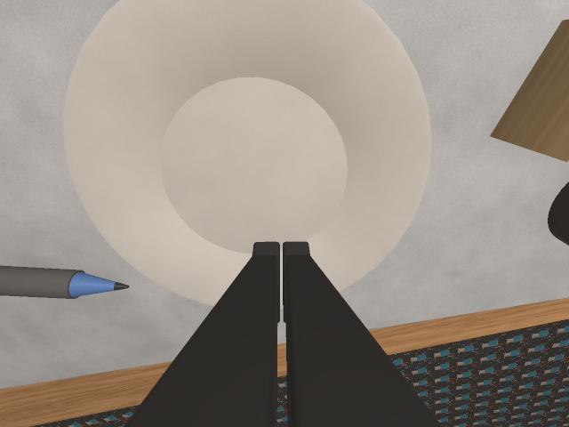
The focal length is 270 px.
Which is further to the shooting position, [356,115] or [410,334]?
[410,334]

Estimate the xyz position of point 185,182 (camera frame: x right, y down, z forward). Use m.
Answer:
(-0.056, -0.017, 0.153)

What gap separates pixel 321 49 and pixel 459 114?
0.272 feet

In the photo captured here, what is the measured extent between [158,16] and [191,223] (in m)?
0.103

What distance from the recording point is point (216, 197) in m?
0.157

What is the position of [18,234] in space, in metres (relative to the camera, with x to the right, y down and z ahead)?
(-0.167, 0.013, 0.170)

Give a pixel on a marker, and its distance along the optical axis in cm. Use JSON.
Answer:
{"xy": [52, 283], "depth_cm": 16.9}

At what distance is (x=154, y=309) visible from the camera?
205mm

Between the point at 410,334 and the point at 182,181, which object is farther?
the point at 410,334

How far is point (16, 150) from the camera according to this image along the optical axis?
0.476ft

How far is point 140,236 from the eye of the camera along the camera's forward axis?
159 mm

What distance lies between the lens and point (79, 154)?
0.132 m

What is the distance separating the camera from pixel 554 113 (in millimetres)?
119

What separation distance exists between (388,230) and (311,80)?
93mm

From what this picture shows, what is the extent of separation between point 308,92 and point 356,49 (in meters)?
0.027

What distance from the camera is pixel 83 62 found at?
11.3cm

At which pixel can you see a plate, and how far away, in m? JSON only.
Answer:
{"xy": [245, 137], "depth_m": 0.142}

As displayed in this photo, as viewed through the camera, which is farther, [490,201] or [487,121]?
[490,201]

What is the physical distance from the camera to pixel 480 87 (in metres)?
0.137
